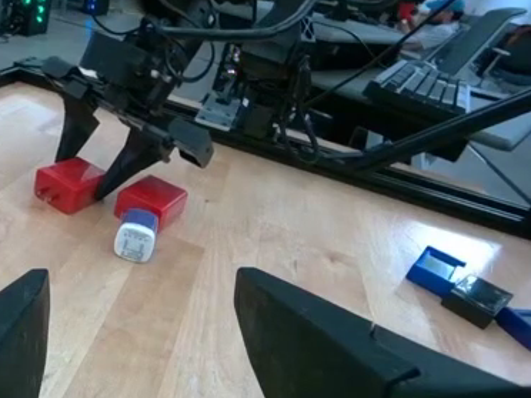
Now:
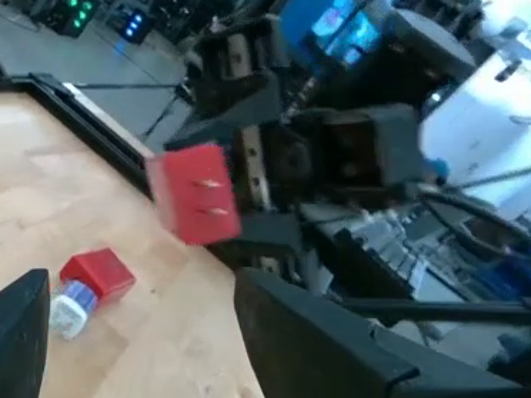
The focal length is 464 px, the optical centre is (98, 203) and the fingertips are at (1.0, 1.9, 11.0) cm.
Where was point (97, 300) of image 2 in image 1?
[159, 220]
